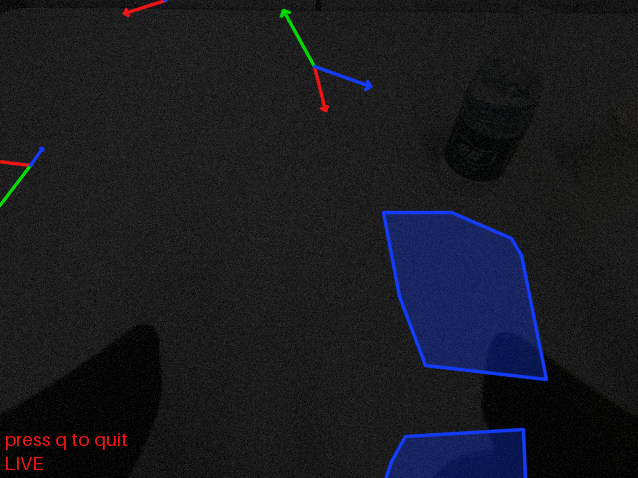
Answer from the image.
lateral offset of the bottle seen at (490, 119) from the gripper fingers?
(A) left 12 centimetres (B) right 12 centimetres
B
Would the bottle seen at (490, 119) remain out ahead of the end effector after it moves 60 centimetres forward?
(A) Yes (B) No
B
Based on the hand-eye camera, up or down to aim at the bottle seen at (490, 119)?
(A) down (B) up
B
